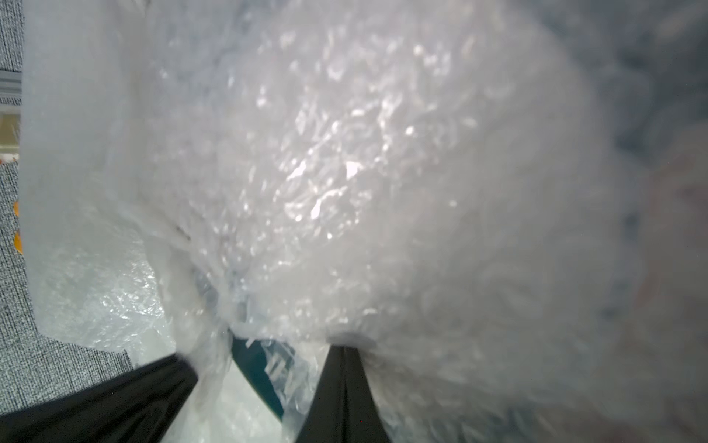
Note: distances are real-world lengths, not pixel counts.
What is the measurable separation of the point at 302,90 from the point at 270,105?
0.01 meters

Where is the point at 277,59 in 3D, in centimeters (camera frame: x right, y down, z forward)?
(-1.8, -3.9, 6.7)

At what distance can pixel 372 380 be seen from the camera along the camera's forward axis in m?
0.10

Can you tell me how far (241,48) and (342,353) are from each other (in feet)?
0.31

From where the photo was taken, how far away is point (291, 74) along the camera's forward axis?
0.216ft

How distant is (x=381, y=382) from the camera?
0.10m

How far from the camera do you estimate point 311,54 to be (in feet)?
0.21

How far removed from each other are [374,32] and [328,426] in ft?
0.29

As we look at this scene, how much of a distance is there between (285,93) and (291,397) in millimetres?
124

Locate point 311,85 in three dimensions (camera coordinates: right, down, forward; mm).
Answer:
(-9, -32, 64)

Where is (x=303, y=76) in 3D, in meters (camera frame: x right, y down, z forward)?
(-0.011, -0.034, 0.065)

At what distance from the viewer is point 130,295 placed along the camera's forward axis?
0.16 meters

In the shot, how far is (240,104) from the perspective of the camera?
0.07 m

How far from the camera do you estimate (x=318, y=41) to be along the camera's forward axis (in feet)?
0.20

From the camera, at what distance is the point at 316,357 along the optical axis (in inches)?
4.10

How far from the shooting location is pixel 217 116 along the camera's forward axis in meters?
0.08
